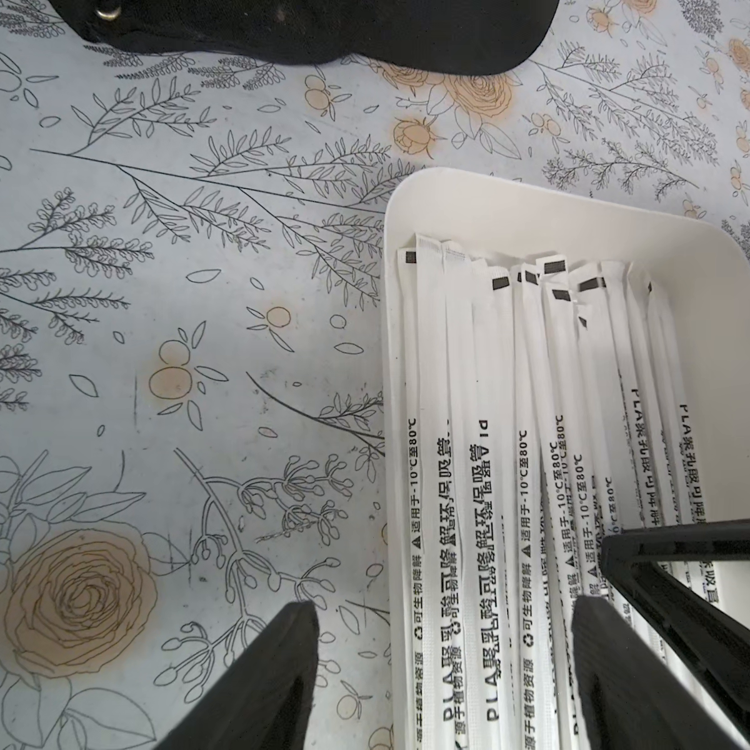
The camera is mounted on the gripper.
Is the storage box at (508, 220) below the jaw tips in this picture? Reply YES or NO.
NO
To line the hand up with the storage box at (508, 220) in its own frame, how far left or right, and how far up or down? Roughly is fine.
right 3 cm and up 6 cm
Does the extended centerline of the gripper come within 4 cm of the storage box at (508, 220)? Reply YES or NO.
NO
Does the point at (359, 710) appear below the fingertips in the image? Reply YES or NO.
YES
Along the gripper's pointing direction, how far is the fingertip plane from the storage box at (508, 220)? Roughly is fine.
approx. 12 cm
